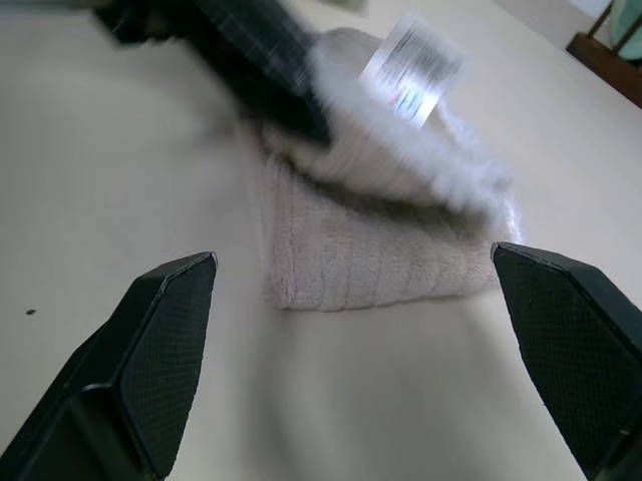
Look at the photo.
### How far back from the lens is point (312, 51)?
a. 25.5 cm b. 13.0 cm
b

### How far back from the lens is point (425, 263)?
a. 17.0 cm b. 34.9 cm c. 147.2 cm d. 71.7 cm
a

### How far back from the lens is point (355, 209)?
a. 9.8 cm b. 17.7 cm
b

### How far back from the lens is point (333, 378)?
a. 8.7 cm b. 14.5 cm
b

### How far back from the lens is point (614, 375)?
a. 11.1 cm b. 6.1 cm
b

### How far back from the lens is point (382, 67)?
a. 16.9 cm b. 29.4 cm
a

